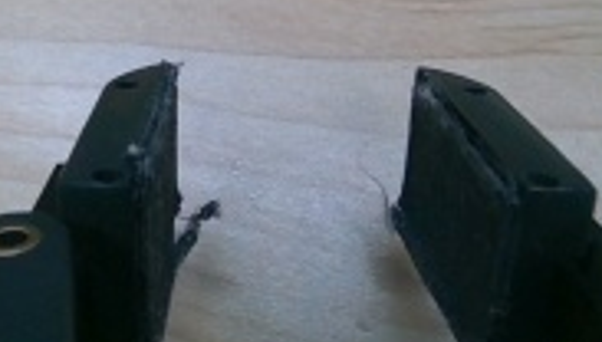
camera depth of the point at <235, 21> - 135 mm.
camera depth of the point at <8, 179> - 120 mm.
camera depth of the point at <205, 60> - 131 mm.
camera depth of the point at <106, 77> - 129 mm.
